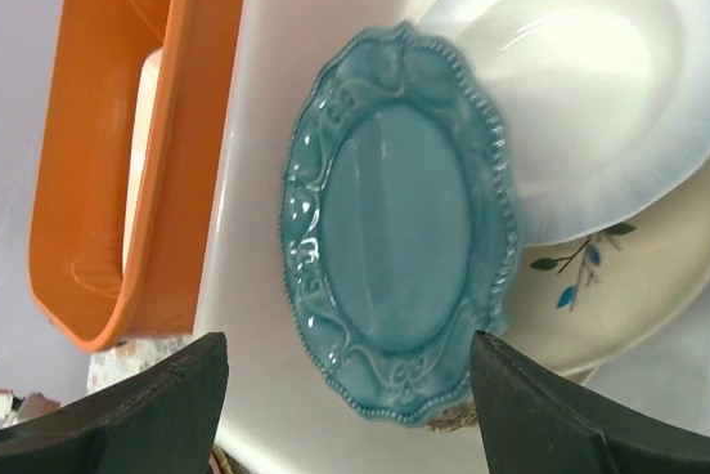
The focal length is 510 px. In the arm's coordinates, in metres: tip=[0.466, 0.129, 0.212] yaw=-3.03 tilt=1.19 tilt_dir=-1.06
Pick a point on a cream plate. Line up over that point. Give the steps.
Cream plate: at (591, 295)
Going straight down, the gripper lands at: (547, 349)
Offset right in the image ≈ 0.020 m
Offset up in the image ≈ 0.025 m
Image right, in the arm's axes = (cos(yaw), sin(yaw)) = (cos(-3.03), sin(-3.03)) = (-0.994, -0.111)
Image up, in the arm's axes = (-sin(yaw), cos(yaw)) = (0.111, -0.994)
Move = offset right × image right + offset up × image up = 0.020 × (-0.994, -0.111) + 0.025 × (0.111, -0.994) = (-0.017, -0.027) m
Goal = tip + move = (0.466, 0.129) + (-0.017, -0.027) = (0.449, 0.102) m
Distance to move = √((-0.017)² + (-0.027)²) = 0.032 m
Lined up already (within 0.02 m)? 0.032 ≥ 0.02, so no
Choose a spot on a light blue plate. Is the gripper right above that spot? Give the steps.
Light blue plate: at (399, 228)
Going straight down, the gripper lands at: (547, 349)
Offset right in the image ≈ -0.062 m
Offset up in the image ≈ 0.064 m
Image right, in the arm's axes = (cos(yaw), sin(yaw)) = (cos(-3.03), sin(-3.03)) = (-0.994, -0.111)
Image up, in the arm's axes = (-sin(yaw), cos(yaw)) = (0.111, -0.994)
Move = offset right × image right + offset up × image up = -0.062 × (-0.994, -0.111) + 0.064 × (0.111, -0.994) = (0.069, -0.057) m
Goal = tip + move = (0.466, 0.129) + (0.069, -0.057) = (0.535, 0.072) m
Distance to move = √(0.069² + (-0.057)²) = 0.089 m
Lined up (within 0.02 m)? 0.089 ≥ 0.02, so no
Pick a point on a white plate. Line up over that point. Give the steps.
White plate: at (619, 67)
Going straight down, the gripper lands at: (547, 349)
Offset right in the image ≈ 0.040 m
Offset up in the image ≈ 0.137 m
Image right, in the arm's axes = (cos(yaw), sin(yaw)) = (cos(-3.03), sin(-3.03)) = (-0.994, -0.111)
Image up, in the arm's axes = (-sin(yaw), cos(yaw)) = (0.111, -0.994)
Move = offset right × image right + offset up × image up = 0.040 × (-0.994, -0.111) + 0.137 × (0.111, -0.994) = (-0.025, -0.141) m
Goal = tip + move = (0.466, 0.129) + (-0.025, -0.141) = (0.441, -0.012) m
Distance to move = √((-0.025)² + (-0.141)²) = 0.143 m
Lined up already (within 0.02 m)? 0.143 ≥ 0.02, so no
